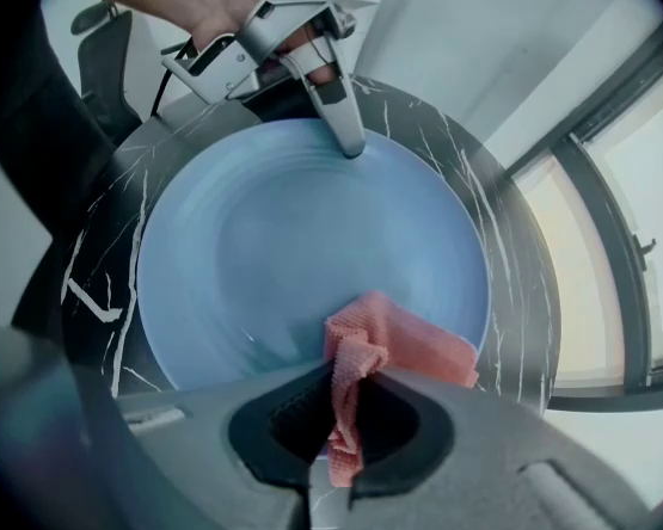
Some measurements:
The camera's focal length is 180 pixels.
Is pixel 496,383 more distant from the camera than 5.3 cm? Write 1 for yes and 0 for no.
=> 1
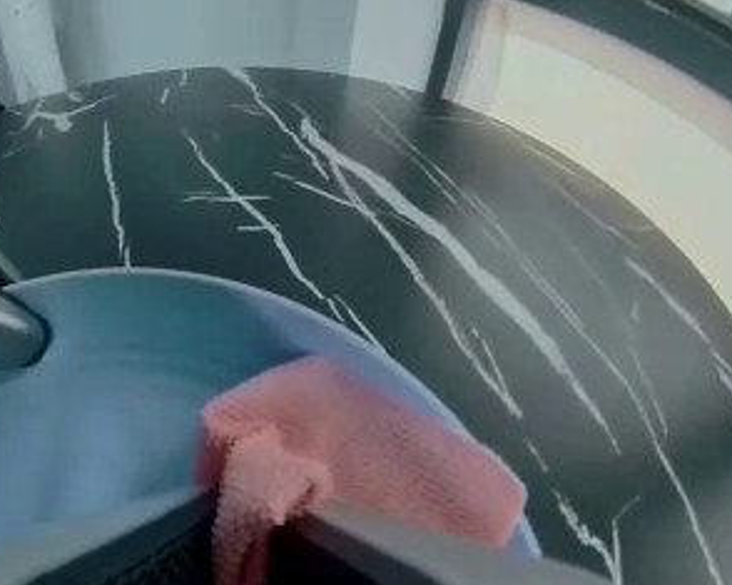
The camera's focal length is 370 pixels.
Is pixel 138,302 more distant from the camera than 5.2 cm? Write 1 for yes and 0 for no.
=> 1
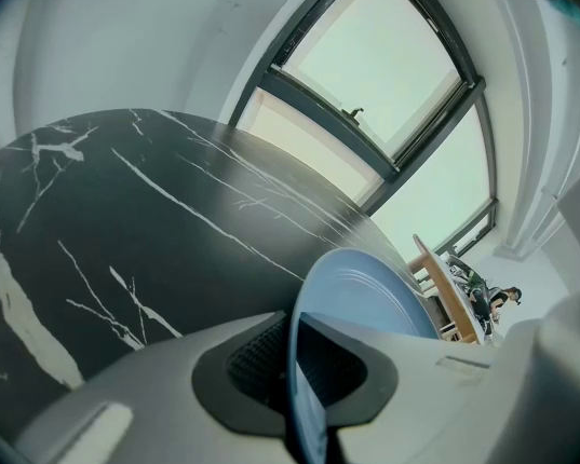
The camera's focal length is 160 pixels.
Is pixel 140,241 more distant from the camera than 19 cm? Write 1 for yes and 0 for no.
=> 0
